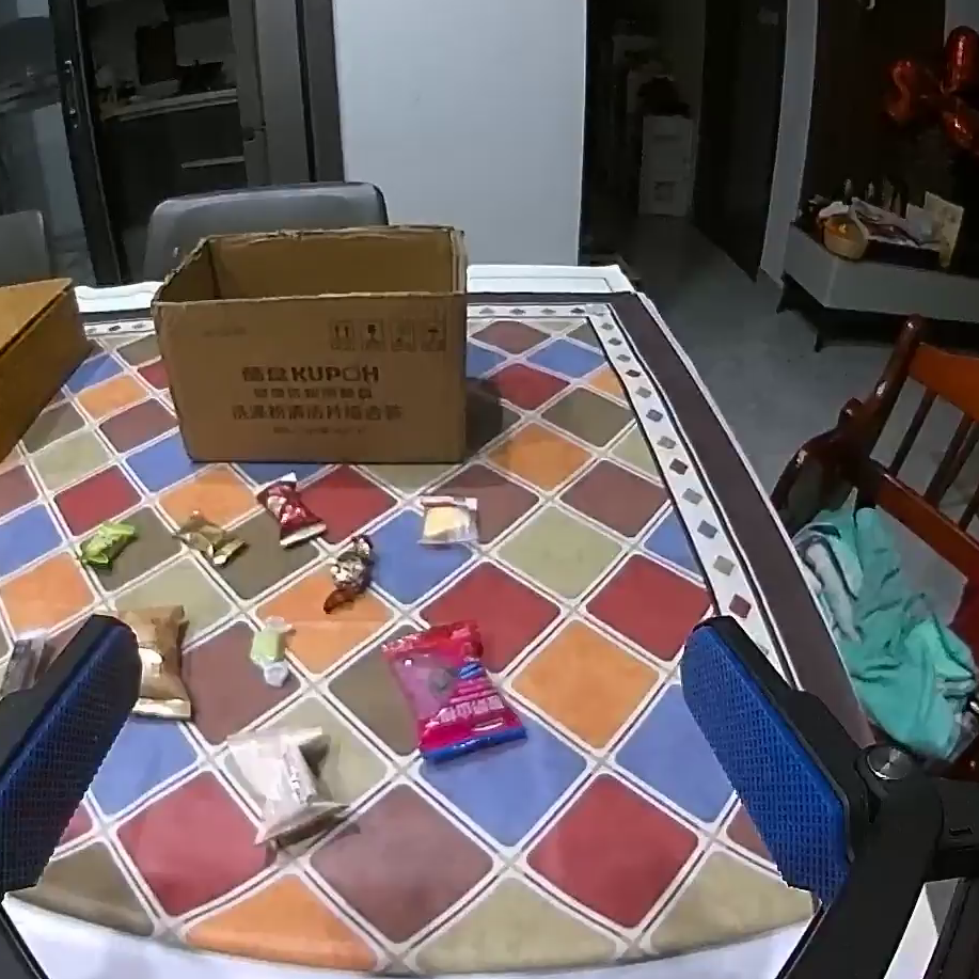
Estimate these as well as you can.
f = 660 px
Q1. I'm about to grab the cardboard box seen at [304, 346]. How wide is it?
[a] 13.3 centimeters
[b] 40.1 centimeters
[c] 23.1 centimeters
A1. [c]

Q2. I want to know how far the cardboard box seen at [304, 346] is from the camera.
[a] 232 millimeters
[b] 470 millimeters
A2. [b]

